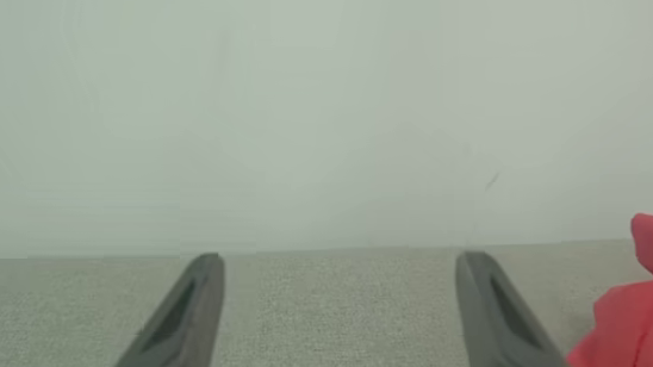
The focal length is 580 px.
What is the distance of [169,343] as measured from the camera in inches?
3.24

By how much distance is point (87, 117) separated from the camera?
53.2cm

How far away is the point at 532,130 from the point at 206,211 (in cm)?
34.1

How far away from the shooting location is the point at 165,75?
1.742ft

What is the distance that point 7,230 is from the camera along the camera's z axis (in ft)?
1.812

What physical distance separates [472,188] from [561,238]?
12.8 cm

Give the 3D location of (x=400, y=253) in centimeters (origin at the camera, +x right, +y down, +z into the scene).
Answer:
(5.8, 5.3, 43.7)

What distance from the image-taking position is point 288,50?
53.8cm

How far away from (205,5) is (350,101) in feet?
0.509

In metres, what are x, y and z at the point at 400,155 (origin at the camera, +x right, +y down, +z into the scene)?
(0.076, -0.028, 0.583)

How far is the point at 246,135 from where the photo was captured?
1.823 feet

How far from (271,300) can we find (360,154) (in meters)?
0.253

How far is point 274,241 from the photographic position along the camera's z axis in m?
0.591

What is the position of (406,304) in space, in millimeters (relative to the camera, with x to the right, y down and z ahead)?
(51, 76, 352)

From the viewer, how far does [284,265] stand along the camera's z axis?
0.404 metres

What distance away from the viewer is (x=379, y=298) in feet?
1.184

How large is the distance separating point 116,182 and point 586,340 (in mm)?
440

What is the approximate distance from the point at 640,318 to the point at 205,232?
425mm
